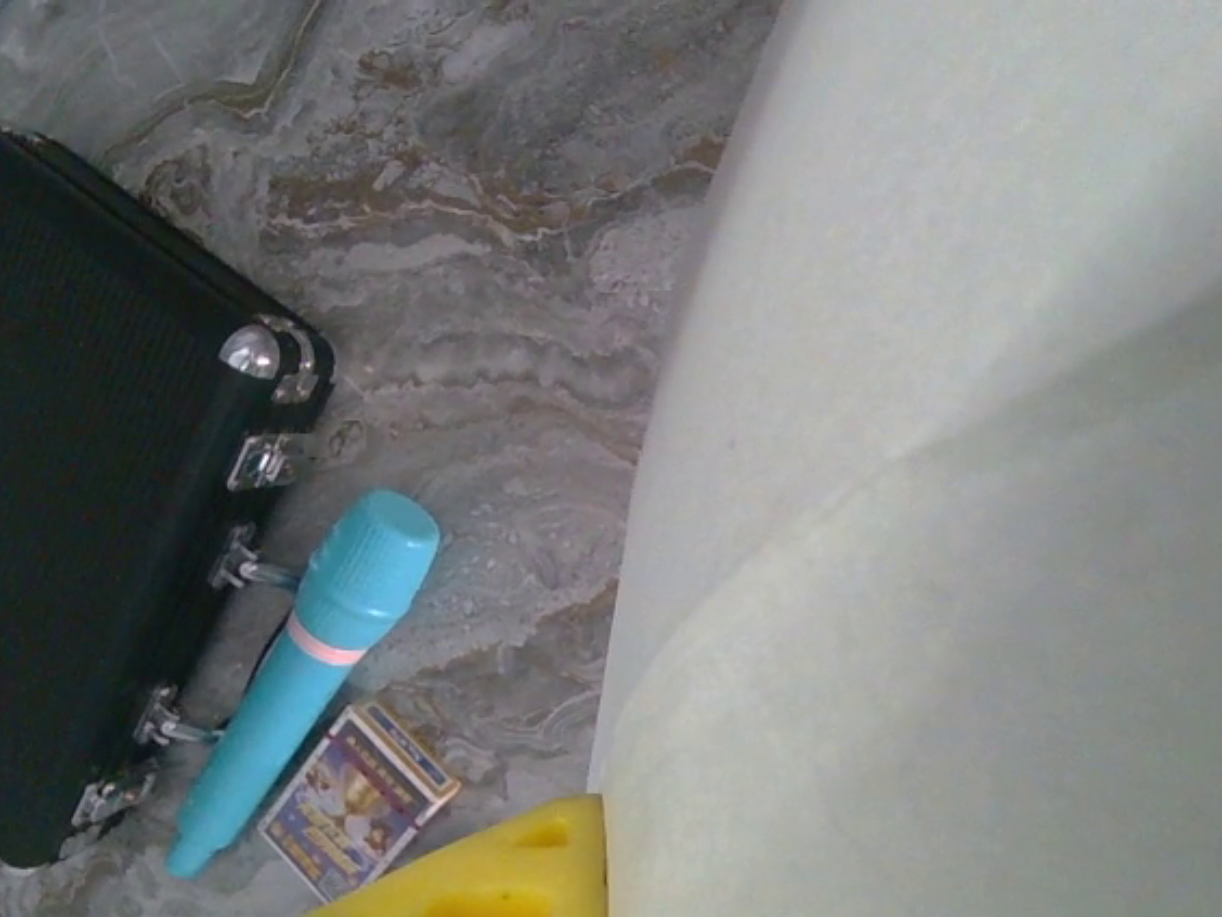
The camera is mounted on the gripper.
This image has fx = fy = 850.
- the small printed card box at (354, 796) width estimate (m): 0.061
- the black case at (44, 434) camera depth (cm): 35.4
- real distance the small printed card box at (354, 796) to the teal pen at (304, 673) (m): 0.065
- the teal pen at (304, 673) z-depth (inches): 14.2
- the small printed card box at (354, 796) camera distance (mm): 382
